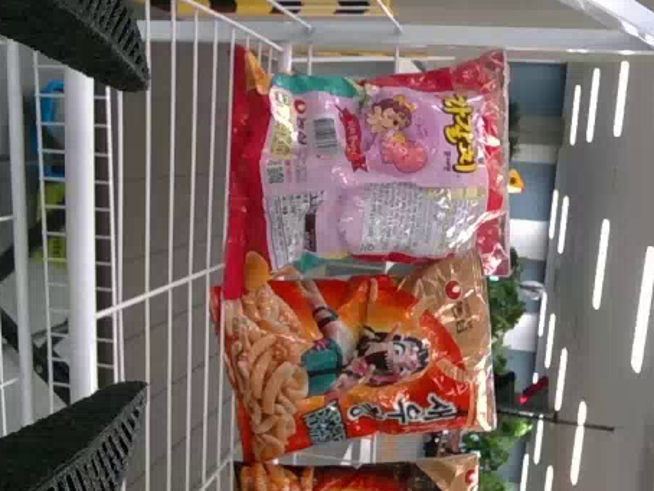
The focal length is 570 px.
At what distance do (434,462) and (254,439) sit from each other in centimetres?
15.0

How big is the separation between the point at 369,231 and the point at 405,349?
0.10m

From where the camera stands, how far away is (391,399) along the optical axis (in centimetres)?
45.3

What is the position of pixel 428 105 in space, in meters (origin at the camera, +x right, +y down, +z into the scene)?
(0.074, -0.102, 0.406)

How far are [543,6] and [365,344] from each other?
126.9 cm

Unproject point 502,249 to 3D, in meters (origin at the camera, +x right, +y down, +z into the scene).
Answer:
(0.141, 0.004, 0.446)

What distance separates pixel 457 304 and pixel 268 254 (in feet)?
0.48

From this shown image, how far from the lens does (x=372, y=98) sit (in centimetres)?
40.6

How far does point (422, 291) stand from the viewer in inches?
16.76

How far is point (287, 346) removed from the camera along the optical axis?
0.43m

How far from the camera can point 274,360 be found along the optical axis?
434 millimetres

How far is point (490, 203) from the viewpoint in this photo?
0.43m

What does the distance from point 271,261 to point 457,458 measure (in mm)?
235

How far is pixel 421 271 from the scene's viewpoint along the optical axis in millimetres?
432

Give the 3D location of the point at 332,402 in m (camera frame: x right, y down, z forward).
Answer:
(0.005, 0.123, 0.446)

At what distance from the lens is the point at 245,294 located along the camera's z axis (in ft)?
1.35

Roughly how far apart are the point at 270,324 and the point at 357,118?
0.548ft

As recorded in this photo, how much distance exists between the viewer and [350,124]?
398mm
